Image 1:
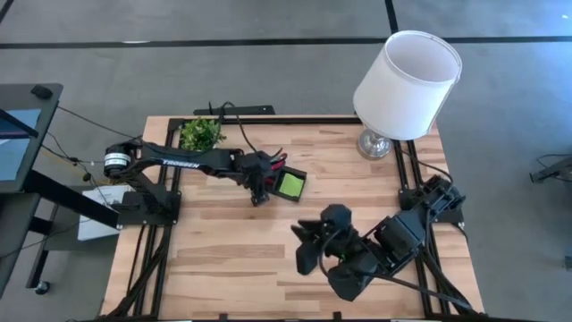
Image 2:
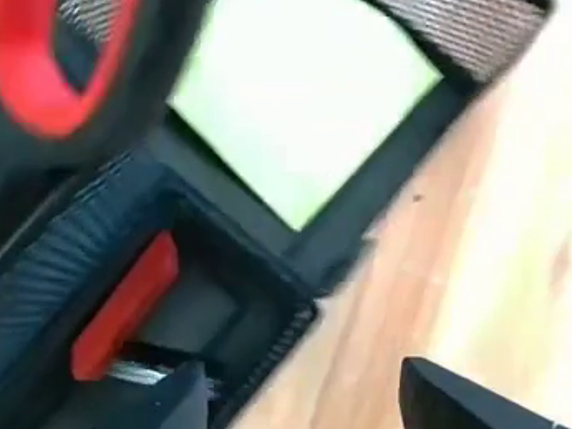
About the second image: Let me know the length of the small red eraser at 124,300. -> 5.2 centimeters
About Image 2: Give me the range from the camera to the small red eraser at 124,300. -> 16.3 centimeters
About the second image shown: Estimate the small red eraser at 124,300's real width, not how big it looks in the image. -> 1.3 centimeters
